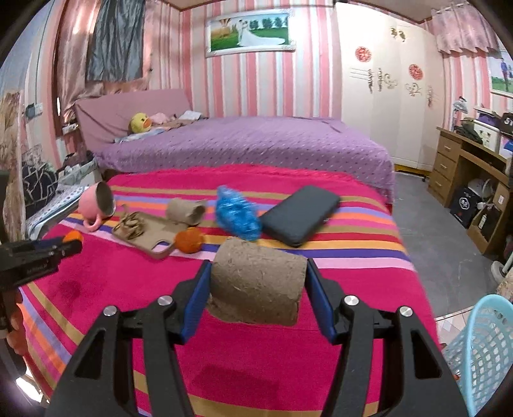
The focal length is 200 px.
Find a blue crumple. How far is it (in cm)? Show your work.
Position in the image: (236, 215)
Endpoints: (229, 232), (245, 198)
Apparent size = √((245 - 229)² + (232 - 198)²) = 38 px
Real size ≈ 5.5 cm
Depth = focal length × real size / apparent size = 200 × 5.5 / 38 = 28.9 cm
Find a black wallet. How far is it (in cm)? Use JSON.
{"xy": [291, 222], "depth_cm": 28.5}
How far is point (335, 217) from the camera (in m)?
0.307
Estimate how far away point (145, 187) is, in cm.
42.2
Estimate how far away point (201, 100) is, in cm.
267.5
